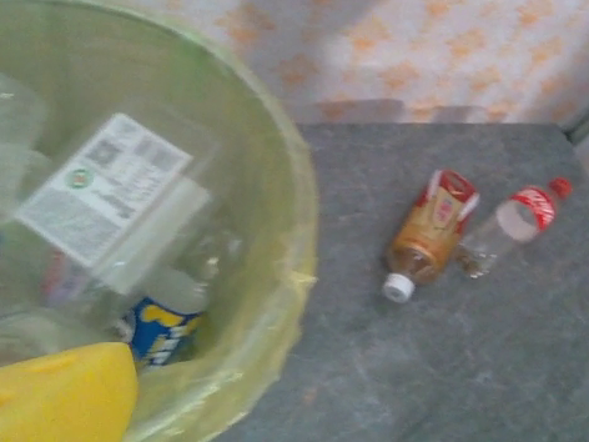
How much must you move, and which ways, to put your fingers on the bin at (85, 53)? Report lengths in millimeters.
188 to the left, 4 up, 249 forward
Is the white printed label at (115, 177) less than 100 millimetres from the gripper's fingertips?
Nope.
